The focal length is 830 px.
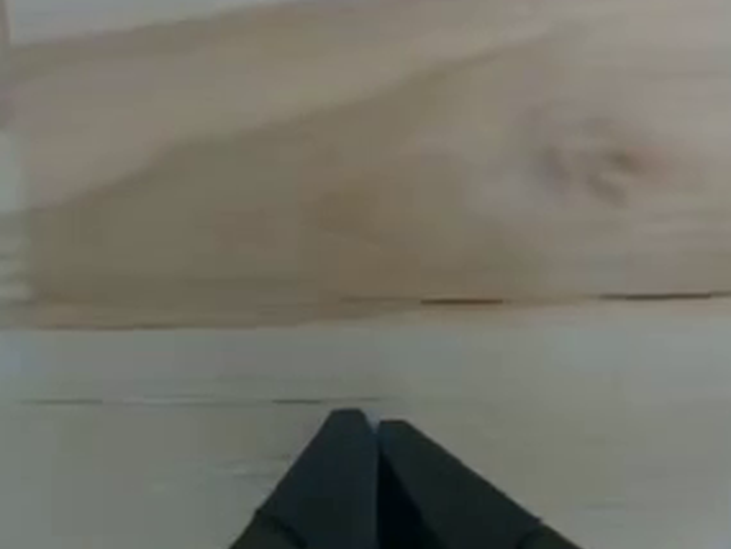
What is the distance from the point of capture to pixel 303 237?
10.9 cm

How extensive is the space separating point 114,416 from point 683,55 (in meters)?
0.088

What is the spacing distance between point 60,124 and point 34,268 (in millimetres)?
20

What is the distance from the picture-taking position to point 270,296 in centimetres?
11.1

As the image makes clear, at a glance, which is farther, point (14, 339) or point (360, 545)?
point (14, 339)

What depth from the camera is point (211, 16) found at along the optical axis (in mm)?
103

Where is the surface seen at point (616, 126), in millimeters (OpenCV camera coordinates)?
(31, -19, 108)

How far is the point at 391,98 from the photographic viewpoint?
0.106m

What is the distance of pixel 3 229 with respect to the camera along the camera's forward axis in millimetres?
108

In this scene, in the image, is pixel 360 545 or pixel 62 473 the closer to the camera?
pixel 360 545

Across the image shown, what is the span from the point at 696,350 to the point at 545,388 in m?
0.021

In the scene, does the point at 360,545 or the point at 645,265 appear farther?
the point at 645,265

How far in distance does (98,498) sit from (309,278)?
0.146 feet

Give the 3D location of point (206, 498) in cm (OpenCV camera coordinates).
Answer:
(-2.3, 3.2, 11.6)

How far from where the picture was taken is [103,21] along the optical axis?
0.338 feet

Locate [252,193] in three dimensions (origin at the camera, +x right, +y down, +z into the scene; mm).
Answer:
(-15, -10, 108)

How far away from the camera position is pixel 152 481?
0.116m

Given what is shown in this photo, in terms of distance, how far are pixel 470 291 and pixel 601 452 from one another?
3.0 centimetres

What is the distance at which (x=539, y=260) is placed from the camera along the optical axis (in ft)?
0.365

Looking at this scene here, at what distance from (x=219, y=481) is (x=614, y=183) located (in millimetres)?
67

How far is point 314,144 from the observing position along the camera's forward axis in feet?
0.351
